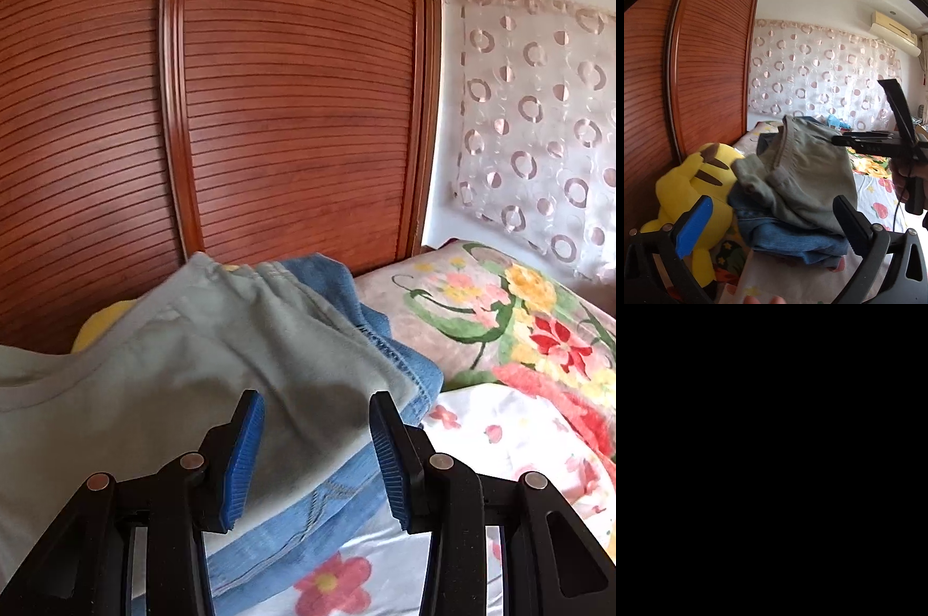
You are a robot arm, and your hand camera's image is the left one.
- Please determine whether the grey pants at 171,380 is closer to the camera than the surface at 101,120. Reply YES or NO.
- YES
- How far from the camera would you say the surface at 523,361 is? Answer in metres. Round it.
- about 0.66 m
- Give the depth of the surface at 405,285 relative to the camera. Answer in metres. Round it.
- about 0.88 m
